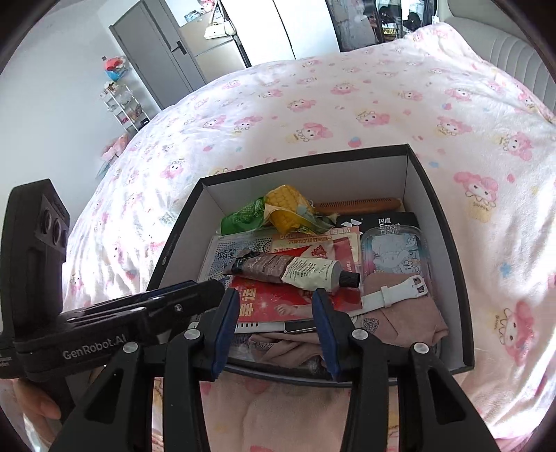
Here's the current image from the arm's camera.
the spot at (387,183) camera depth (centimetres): 24.5
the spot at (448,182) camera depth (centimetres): 24.5
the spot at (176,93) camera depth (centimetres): 210.0
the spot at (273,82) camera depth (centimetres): 67.7
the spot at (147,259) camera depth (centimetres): 38.6
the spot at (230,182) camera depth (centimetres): 29.6
